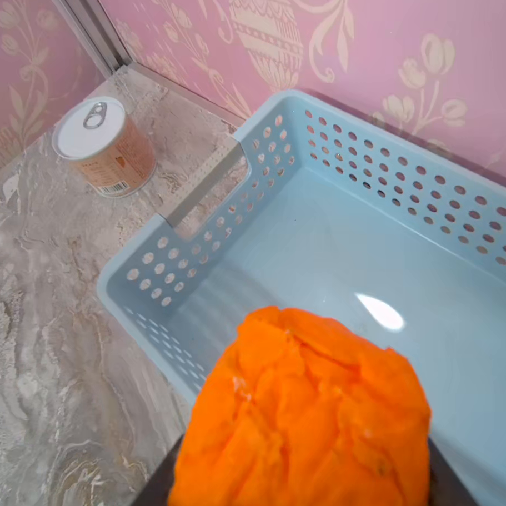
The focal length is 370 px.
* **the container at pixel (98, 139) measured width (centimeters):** 6.8
